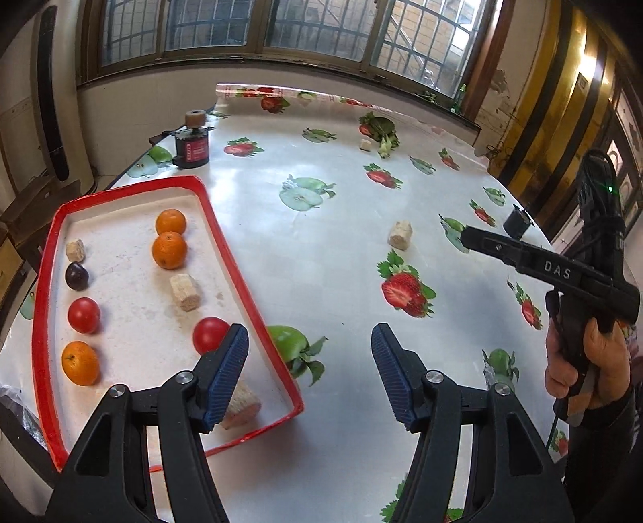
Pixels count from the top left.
<question>Is point [373, 281] nearer the camera than point [188, 264] is? Answer yes or no.</question>
<answer>no</answer>
<question>Work out which of point [420, 355] and point [242, 456] is closer to the camera. Tell me briefly.</question>
<answer>Of point [420, 355] and point [242, 456], the one in front from the camera's view is point [242, 456].</answer>
<question>I want to know how far point [495, 272] is from the camera. Tell me briefly.</question>
<answer>Measured from the camera, point [495, 272] is 33.1 centimetres away.</answer>
<question>Give the depth of point [459, 270] relative to the camera. Tell me briefly.</question>
<answer>The estimated depth of point [459, 270] from the camera is 31.2 centimetres.</answer>
